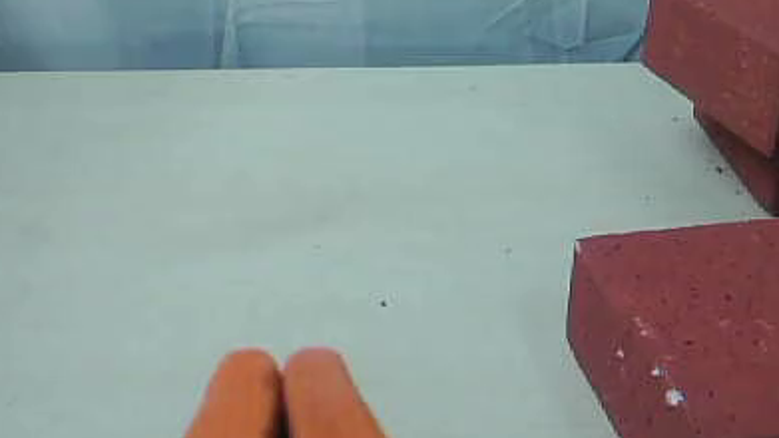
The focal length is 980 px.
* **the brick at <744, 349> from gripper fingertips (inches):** 10.7
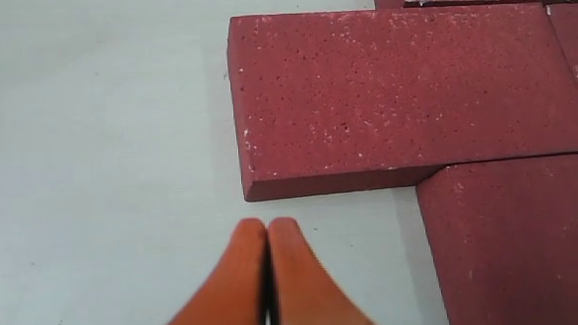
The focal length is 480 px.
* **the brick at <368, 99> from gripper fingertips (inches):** 8.6
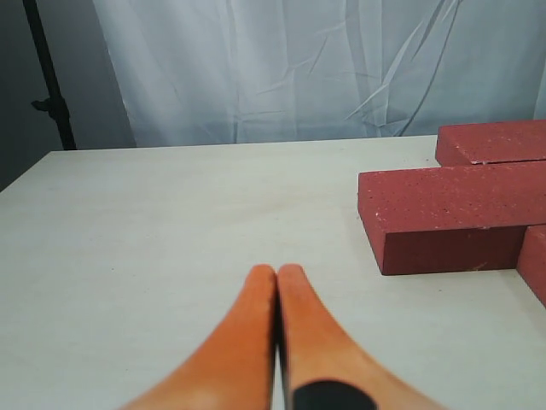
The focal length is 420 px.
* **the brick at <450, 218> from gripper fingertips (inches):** 12.4
